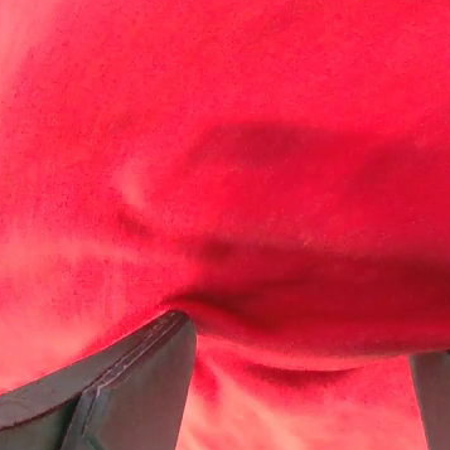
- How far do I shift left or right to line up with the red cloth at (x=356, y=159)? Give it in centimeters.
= right 1.6
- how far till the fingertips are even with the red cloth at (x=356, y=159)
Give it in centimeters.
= 0.9
